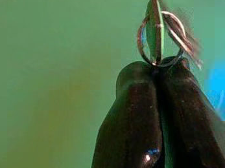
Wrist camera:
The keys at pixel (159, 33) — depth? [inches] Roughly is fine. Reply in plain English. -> 3 inches.
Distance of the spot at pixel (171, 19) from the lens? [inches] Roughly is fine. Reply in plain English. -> 4 inches or so.
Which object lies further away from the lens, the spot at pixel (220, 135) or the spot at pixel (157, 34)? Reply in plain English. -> Farther: the spot at pixel (157, 34)
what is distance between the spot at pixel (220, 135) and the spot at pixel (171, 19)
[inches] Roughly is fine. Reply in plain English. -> Straight line: 2 inches.
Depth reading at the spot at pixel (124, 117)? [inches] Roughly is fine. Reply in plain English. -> Maybe 3 inches.
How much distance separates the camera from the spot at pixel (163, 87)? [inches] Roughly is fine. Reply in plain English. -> Close to 3 inches.
